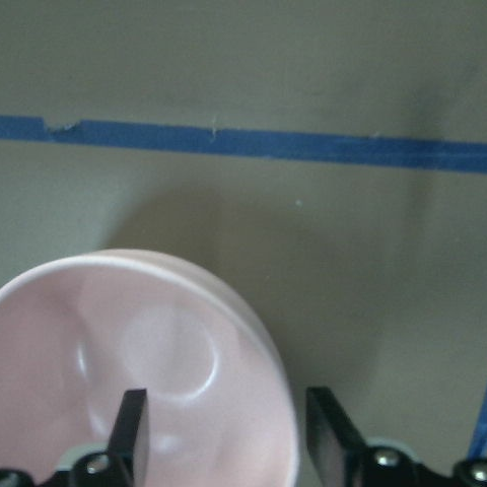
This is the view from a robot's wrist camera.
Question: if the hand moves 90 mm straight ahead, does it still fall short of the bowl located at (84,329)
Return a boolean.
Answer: false

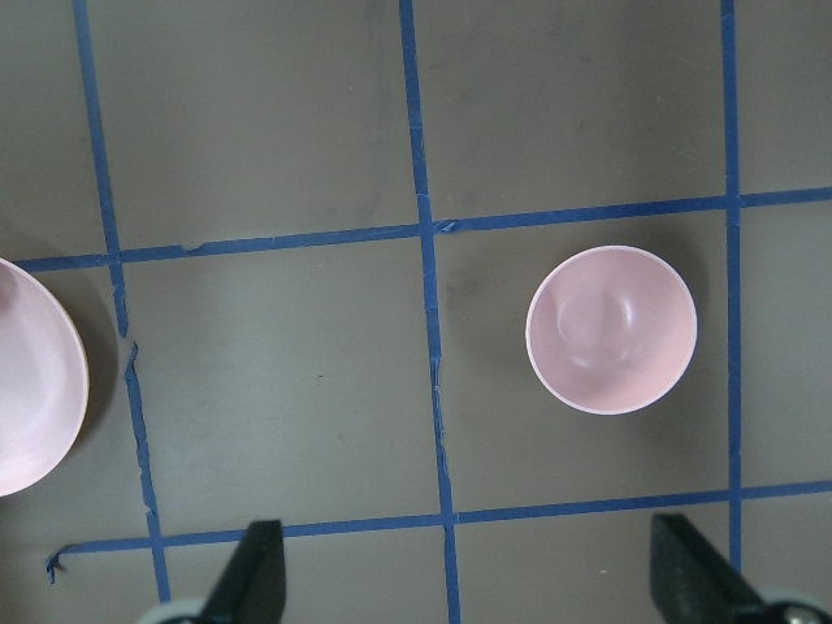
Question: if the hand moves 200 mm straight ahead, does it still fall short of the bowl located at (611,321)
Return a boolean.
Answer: true

